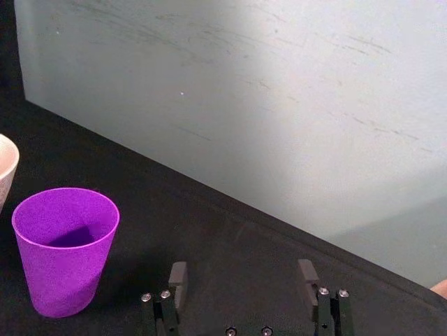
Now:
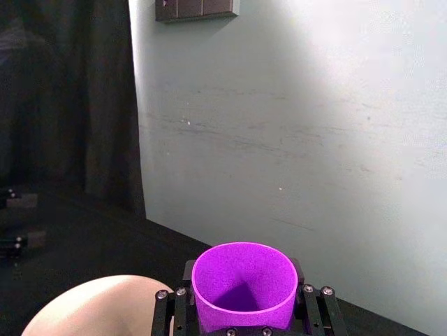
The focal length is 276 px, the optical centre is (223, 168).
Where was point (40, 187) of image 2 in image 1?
out of view
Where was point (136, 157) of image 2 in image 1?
[10, 26]
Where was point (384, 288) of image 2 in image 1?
[258, 195]
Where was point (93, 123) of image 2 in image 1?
out of view
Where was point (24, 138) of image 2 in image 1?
out of view
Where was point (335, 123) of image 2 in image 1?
[245, 30]
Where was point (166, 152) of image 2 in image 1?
[55, 30]
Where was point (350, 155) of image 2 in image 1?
[252, 67]
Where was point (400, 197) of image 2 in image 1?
[286, 116]
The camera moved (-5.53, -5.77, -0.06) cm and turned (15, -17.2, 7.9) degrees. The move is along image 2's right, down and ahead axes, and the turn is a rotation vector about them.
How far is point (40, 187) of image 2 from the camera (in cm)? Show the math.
In image 1: out of view, so can't triangulate
Estimated depth ≈ 74.0 cm
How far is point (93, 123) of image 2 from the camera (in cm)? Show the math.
In image 1: out of view, so can't triangulate
Estimated depth ≈ 90.3 cm
